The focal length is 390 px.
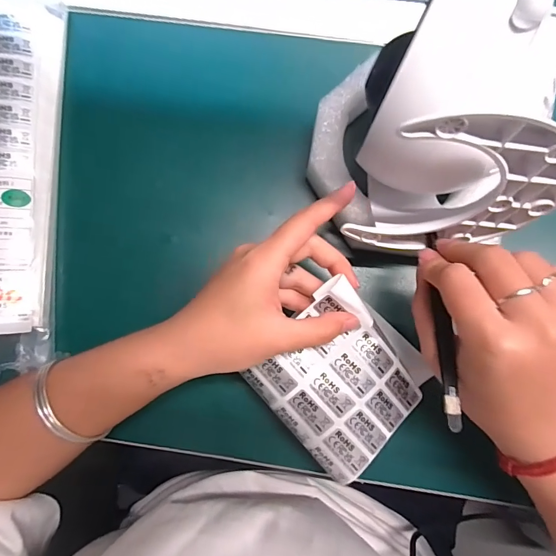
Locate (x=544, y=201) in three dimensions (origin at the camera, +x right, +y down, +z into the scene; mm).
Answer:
(142, -41, 216)

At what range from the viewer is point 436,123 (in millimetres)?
167

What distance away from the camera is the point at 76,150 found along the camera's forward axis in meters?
0.33

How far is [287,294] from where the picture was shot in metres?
0.28

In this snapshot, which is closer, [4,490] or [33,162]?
[4,490]

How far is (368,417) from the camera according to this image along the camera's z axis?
0.858 feet

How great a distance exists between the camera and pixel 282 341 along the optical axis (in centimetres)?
23.3

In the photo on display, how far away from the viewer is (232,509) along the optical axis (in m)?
0.27

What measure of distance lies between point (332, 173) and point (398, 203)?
2.00 inches

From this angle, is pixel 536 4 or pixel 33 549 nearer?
pixel 536 4

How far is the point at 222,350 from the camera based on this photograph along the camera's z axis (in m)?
0.23

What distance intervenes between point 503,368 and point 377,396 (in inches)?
3.58

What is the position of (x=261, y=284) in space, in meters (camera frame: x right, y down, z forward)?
(-0.010, 0.004, 0.227)

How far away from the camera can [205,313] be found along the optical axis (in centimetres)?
23.1

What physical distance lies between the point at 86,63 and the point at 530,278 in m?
0.37

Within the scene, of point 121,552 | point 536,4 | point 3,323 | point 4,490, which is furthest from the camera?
point 3,323

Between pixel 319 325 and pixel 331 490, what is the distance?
231mm

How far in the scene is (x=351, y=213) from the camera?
278mm

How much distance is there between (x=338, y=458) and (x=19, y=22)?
412mm

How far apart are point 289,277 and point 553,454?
17.5 centimetres

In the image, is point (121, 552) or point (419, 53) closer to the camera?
point (419, 53)

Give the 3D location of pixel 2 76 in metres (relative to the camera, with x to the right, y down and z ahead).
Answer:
(-0.215, -0.158, 0.297)

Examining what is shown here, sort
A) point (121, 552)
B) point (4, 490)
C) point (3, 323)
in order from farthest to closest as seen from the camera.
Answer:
point (3, 323) → point (4, 490) → point (121, 552)
